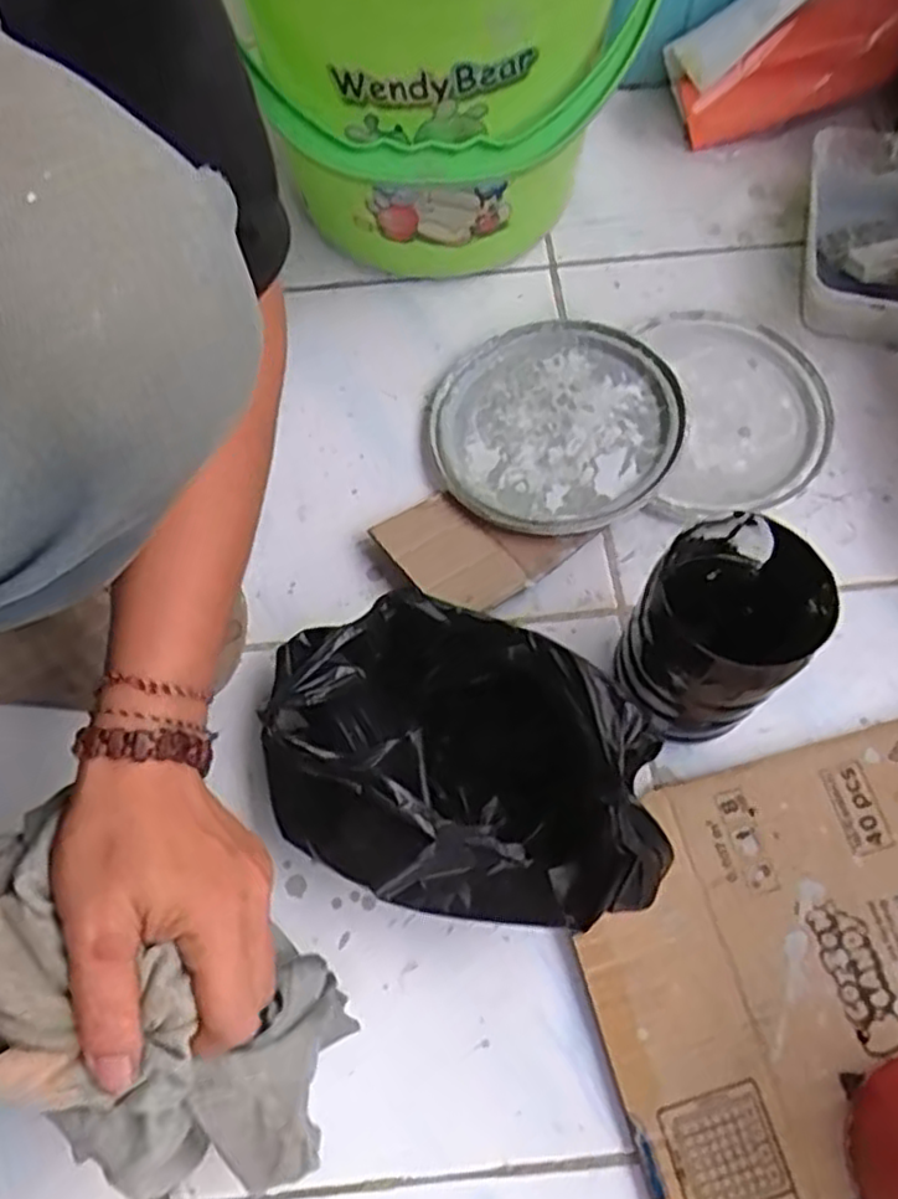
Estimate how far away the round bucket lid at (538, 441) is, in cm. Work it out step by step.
Opposite edges: (424, 425), (686, 425)
Physical size ≈ 18.4 cm
Size in pixels = 686 - 424 = 262 px
Focal length ≈ 830 px
Depth = focal length * physical size / size in pixels = 830 * 18.4 / 262 = 58.3 cm
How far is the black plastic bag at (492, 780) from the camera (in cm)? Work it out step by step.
Opposite edges: (262, 743), (660, 746)
Physical size ≈ 20.9 cm
Size in pixels = sqrt((660 - 262)^2 + (746 - 743)^2) = 398 px
Depth = focal length * physical size / size in pixels = 830 * 20.9 / 398 = 43.6 cm
